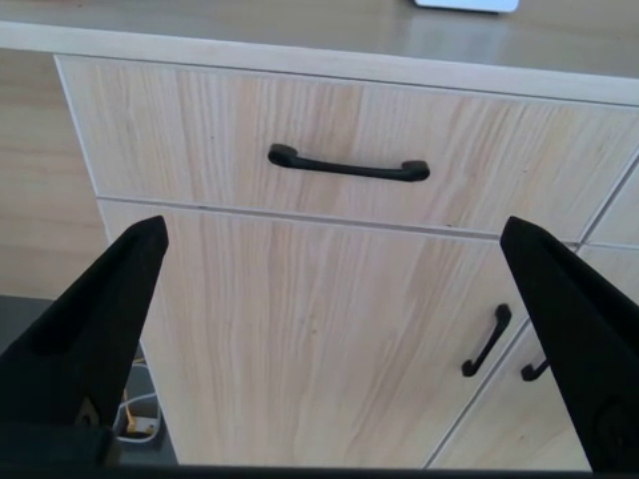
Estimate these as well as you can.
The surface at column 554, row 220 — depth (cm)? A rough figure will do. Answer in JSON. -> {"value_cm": 39}
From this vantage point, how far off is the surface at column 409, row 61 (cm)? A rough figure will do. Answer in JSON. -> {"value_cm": 31}
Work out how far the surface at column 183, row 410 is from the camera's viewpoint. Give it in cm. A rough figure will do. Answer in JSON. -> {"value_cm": 67}
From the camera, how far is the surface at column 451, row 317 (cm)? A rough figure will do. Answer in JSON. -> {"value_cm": 49}
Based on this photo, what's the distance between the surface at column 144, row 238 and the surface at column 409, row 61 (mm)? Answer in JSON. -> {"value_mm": 256}
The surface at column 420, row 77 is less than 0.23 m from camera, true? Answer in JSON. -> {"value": false}
